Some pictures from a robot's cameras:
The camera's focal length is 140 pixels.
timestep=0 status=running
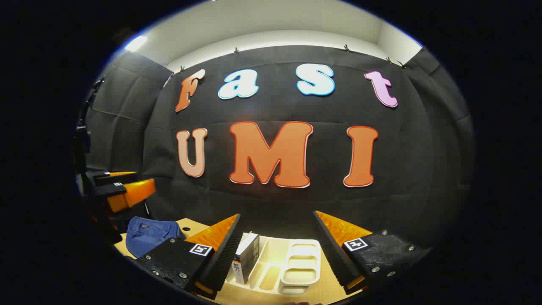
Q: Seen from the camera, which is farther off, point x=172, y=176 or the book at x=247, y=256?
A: point x=172, y=176
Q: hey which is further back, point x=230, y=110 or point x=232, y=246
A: point x=230, y=110
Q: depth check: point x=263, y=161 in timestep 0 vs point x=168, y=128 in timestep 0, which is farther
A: point x=168, y=128 in timestep 0
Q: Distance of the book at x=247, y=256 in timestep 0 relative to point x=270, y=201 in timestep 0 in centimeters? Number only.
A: 32.5
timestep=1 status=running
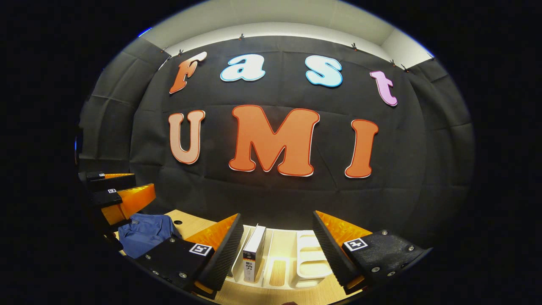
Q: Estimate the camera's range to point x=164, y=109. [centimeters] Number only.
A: 57.8
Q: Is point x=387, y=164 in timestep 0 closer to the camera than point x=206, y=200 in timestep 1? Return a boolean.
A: true
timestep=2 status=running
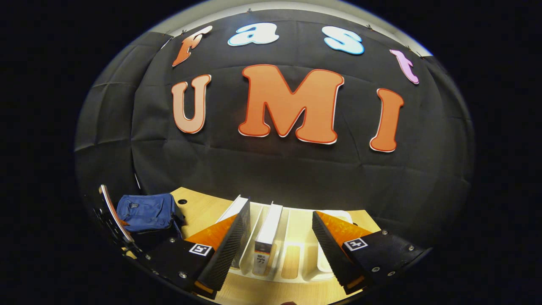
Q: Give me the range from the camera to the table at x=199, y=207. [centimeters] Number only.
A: 54.0
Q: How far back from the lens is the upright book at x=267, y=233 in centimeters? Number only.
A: 19.3
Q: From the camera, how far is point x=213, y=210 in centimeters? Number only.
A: 54.3
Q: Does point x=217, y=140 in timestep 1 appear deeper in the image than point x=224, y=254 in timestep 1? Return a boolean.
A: true
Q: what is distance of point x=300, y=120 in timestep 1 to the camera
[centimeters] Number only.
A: 51.2
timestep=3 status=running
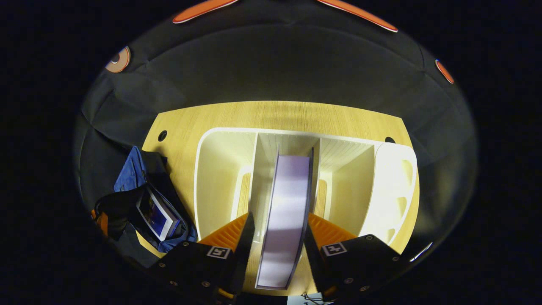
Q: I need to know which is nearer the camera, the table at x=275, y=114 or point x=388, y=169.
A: point x=388, y=169
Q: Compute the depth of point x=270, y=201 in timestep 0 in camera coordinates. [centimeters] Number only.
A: 58.3
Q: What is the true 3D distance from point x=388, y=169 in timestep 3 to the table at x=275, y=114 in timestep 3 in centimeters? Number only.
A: 33.4
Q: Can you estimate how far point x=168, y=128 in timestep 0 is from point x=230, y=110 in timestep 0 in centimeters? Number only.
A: 52.2
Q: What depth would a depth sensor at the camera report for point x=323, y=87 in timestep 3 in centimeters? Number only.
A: 28.3
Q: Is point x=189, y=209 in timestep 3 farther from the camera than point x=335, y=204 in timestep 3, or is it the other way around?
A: point x=189, y=209 in timestep 3
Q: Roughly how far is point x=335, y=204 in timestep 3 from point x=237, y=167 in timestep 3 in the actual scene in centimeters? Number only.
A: 24.2
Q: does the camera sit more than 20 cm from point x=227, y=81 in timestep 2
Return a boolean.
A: true
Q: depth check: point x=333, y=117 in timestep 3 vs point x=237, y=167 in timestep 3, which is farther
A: point x=333, y=117 in timestep 3
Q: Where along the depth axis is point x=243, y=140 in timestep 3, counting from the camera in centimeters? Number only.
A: 19.3
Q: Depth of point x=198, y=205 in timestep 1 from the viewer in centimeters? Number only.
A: 63.7
